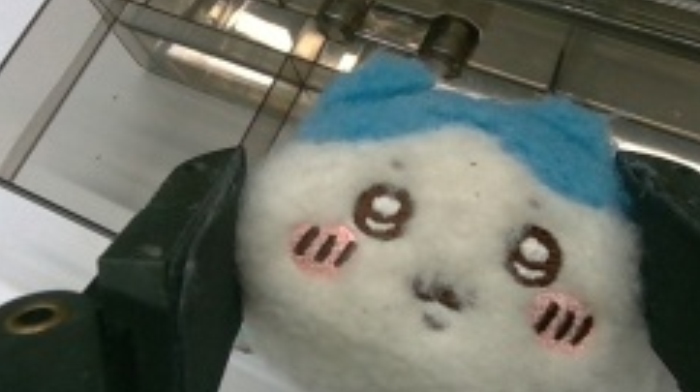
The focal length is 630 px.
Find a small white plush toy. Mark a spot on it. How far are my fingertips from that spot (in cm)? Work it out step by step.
Where the fingertips would meet: at (423, 190), depth ≈ 11.2 cm
Small white plush toy: at (442, 277), depth ≈ 6.9 cm
Forward = object depth − fingertip depth = 6.9 − 11.2 = -4.3 cm
Right of the fingertips ≈ -0.1 cm
Down from the fingertips ≈ 0.7 cm
Distance = √(forward² + right² + down²) = √((-4.3)² + (-0.1)² + 0.7²) = 4.4 cm
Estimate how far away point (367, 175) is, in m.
0.07
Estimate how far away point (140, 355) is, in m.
0.07
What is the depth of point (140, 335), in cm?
6.5
